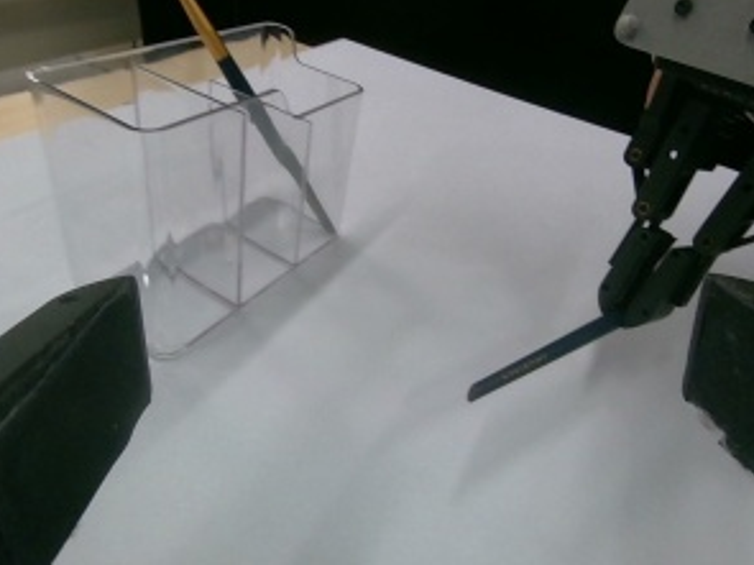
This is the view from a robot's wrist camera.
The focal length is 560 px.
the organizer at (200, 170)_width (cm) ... 13
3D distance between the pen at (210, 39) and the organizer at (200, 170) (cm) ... 8
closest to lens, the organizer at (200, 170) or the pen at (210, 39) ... organizer
